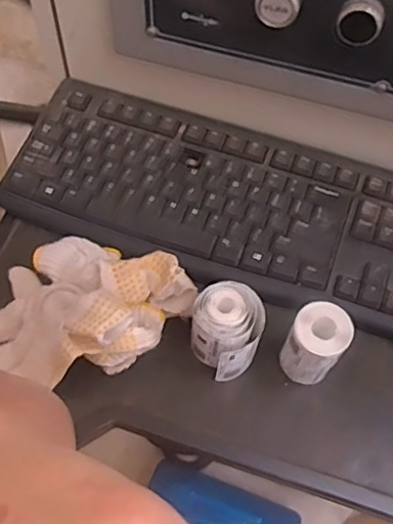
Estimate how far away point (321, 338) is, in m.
0.412
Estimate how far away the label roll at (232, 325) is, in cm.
43.7
